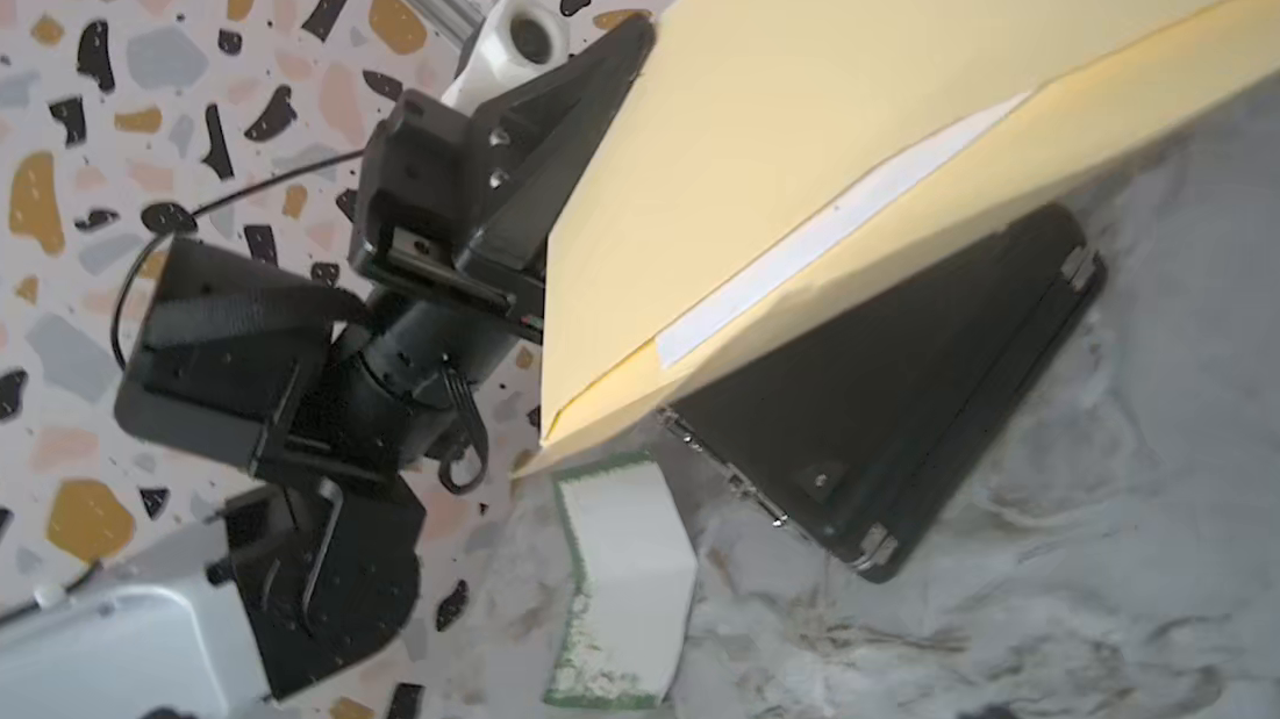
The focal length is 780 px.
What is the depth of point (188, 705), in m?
0.29
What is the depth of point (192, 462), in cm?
66.9
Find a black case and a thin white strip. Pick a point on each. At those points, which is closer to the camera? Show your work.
Black case: at (844, 430), depth ≈ 42.0 cm
Thin white strip: at (906, 169), depth ≈ 14.8 cm
Comparison: 14.8 < 42.0
Closer to the camera: thin white strip
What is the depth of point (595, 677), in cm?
54.8
